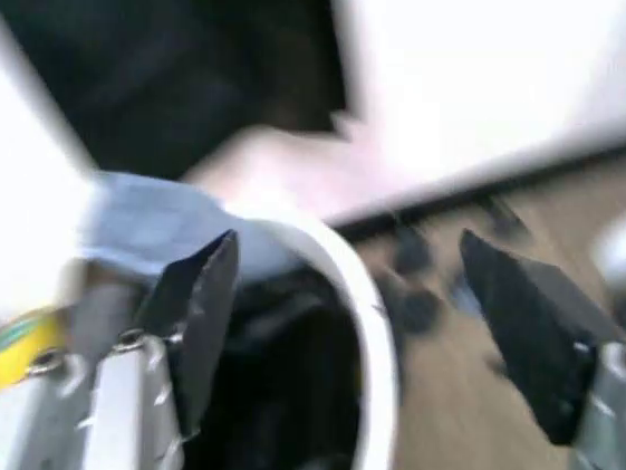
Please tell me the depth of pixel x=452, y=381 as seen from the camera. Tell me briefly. It's 0.46 m away.
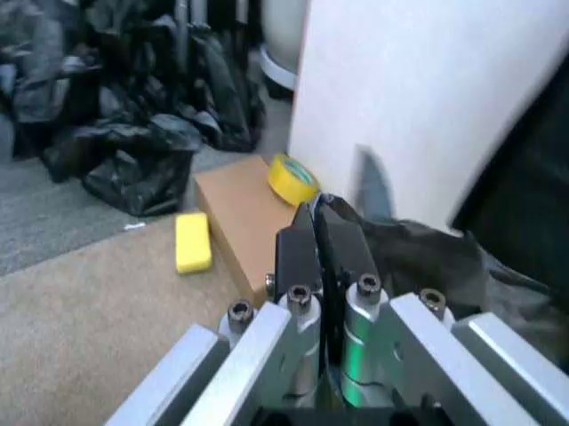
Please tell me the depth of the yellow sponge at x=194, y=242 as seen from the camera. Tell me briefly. It's 0.56 m away.
